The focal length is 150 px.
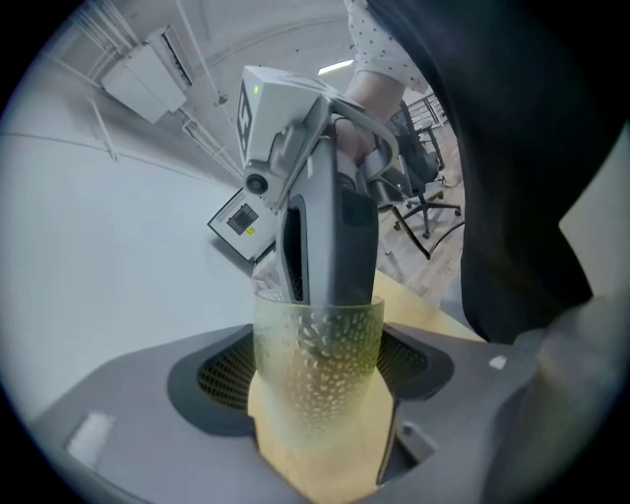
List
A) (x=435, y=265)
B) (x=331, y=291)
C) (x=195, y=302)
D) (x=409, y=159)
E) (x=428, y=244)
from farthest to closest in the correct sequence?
(x=428, y=244) → (x=435, y=265) → (x=409, y=159) → (x=195, y=302) → (x=331, y=291)

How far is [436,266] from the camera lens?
0.93 m

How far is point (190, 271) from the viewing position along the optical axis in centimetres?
63.9

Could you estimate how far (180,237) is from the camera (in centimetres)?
72.8

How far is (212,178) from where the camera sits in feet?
9.01

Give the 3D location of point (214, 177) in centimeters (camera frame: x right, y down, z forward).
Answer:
(-243.9, -181.3, 300.0)

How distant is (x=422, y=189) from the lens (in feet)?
3.06

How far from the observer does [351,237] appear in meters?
0.08

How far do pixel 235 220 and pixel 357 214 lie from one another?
1.10 meters

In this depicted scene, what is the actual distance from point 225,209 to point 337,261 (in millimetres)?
1118

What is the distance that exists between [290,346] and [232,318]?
0.80 m

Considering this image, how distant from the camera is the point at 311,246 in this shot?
0.09 m

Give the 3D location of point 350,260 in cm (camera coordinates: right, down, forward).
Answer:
(2.1, 0.5, 8.2)

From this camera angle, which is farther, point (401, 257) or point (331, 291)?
point (401, 257)

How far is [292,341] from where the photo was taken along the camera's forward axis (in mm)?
45

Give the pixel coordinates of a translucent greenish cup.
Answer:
(317,346)

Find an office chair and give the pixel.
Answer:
(423,198)

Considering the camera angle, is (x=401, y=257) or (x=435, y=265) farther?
(x=401, y=257)

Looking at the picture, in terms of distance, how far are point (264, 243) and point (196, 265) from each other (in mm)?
501
